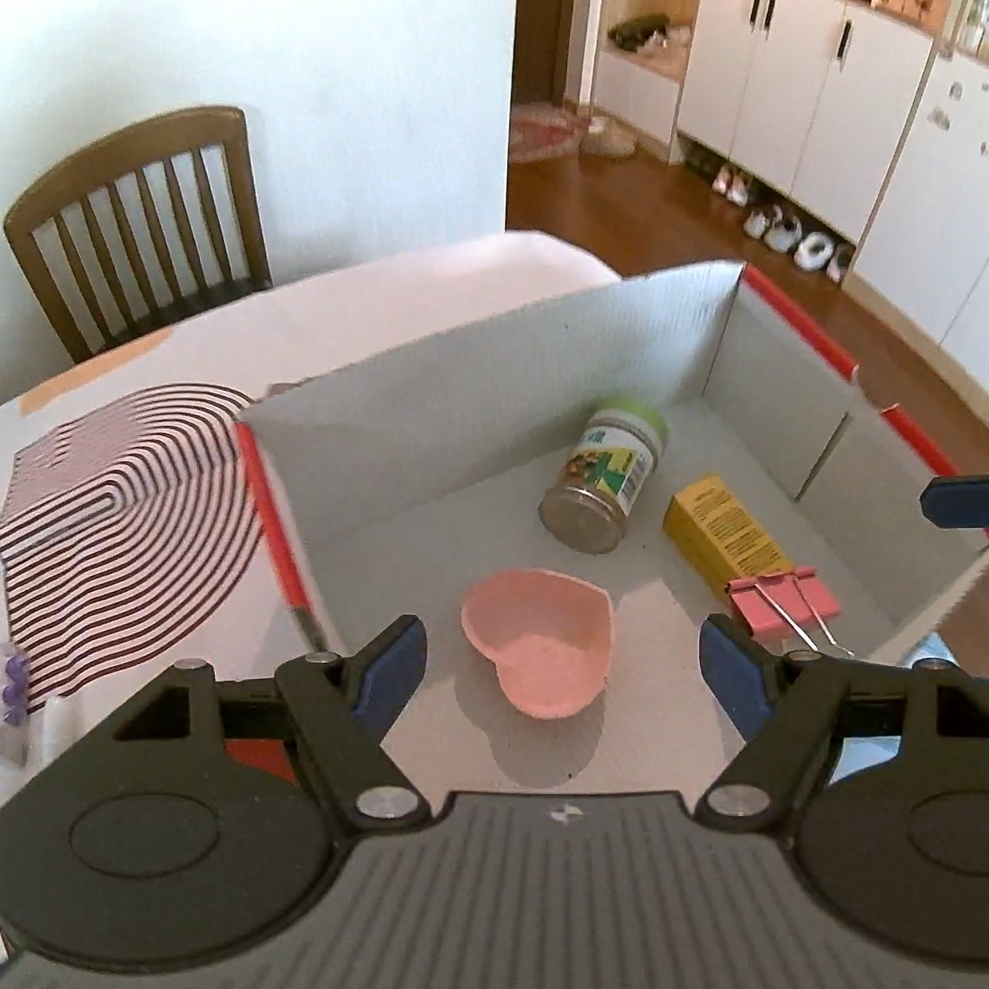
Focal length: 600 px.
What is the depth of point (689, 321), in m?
0.340
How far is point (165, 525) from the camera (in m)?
0.300
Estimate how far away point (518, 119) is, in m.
2.470
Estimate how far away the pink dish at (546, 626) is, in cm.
28.3
